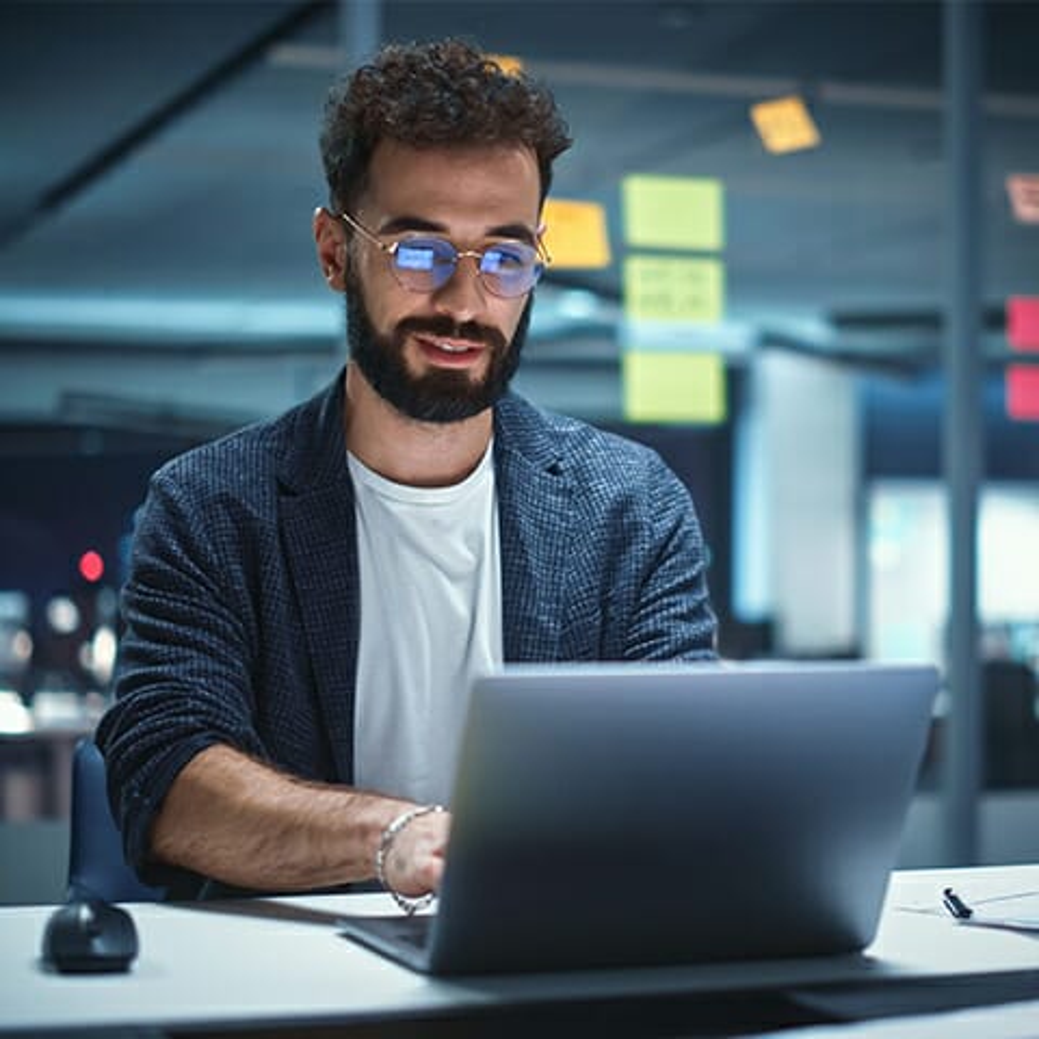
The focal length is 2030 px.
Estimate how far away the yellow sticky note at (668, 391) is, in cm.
482.4
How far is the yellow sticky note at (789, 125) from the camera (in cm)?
499.6
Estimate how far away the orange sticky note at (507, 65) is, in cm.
353.6
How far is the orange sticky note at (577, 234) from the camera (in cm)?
479.3
